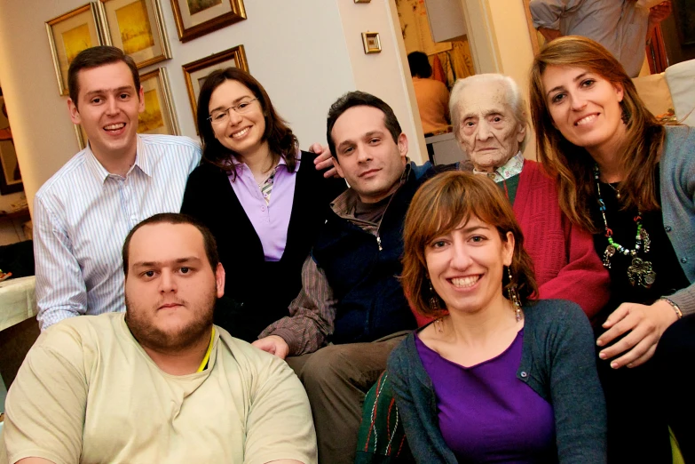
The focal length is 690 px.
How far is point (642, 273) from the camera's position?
179 centimetres

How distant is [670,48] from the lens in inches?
239

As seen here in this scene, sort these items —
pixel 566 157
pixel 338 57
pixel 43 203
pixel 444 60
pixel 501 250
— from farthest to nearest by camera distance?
pixel 444 60, pixel 338 57, pixel 43 203, pixel 566 157, pixel 501 250

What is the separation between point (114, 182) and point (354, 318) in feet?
3.55

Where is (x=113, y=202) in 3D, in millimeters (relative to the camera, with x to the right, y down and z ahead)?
(-877, -111, 2568)

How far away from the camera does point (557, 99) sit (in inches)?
74.2

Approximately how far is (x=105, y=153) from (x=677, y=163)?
1.95 meters

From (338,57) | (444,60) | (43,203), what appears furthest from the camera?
(444,60)

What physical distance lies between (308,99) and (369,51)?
1.31 ft

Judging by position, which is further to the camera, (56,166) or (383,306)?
(56,166)

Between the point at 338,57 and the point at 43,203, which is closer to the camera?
the point at 43,203

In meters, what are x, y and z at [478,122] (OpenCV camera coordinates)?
(0.42, -0.35, 2.19)

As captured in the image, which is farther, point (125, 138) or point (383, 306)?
point (125, 138)

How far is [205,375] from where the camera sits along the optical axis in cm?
183

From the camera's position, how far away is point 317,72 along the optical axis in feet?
11.5

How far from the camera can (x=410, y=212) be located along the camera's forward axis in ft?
5.49

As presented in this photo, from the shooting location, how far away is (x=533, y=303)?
1624 mm

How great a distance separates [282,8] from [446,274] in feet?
7.85

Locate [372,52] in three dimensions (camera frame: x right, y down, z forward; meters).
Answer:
(0.13, -0.92, 3.54)

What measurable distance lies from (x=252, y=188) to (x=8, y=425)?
4.05 feet

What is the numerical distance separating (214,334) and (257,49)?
7.07 ft

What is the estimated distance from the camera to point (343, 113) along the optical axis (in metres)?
2.38

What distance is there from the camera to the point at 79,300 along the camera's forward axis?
2.48 metres
